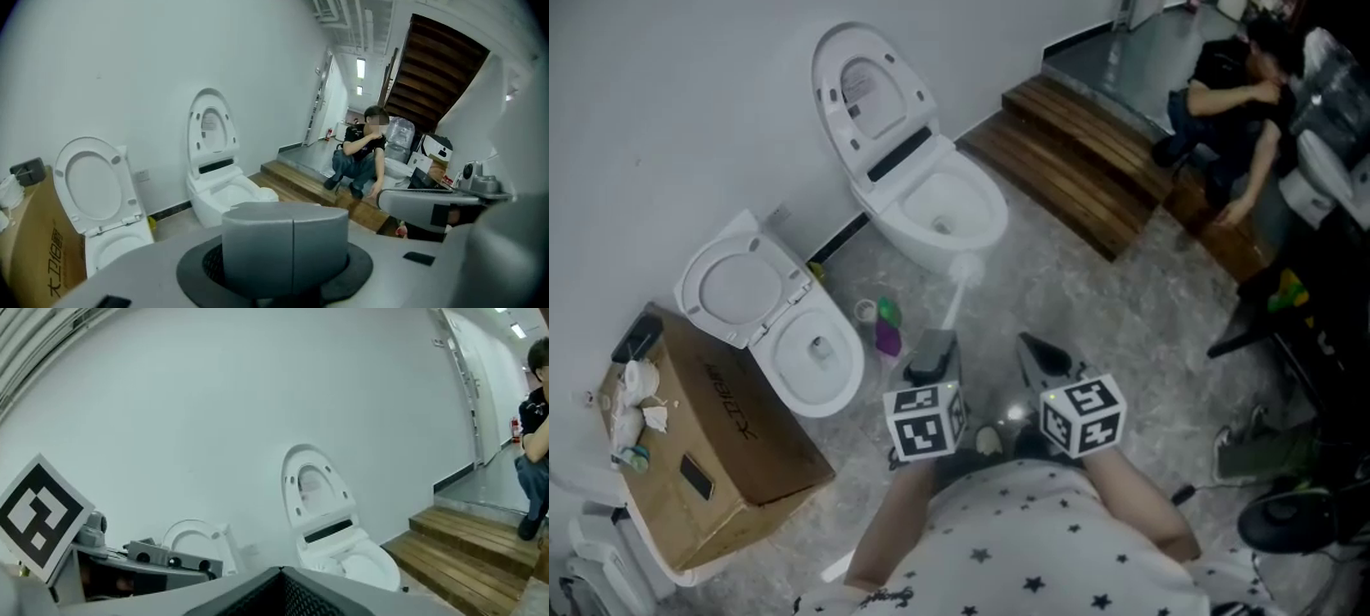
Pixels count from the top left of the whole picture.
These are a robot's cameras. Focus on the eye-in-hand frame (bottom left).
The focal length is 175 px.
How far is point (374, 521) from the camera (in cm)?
125.8
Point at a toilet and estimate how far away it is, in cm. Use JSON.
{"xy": [343, 549], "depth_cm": 90.2}
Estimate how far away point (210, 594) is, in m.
0.073
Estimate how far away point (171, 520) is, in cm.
101.4
